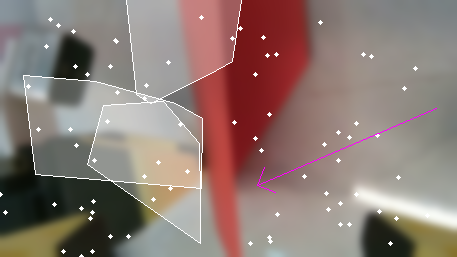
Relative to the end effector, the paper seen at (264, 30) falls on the right.
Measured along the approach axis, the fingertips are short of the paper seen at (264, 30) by 8.0 centimeters.
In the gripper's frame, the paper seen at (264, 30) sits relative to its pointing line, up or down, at 4.5 centimeters up.
